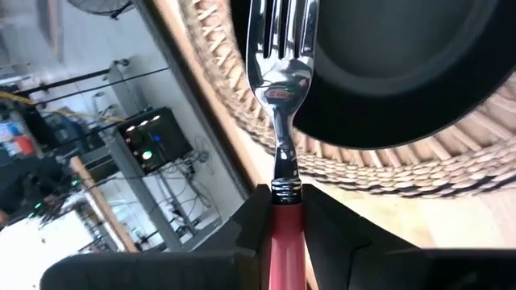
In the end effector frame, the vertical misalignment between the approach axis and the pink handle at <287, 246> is 0.9 centimeters down.
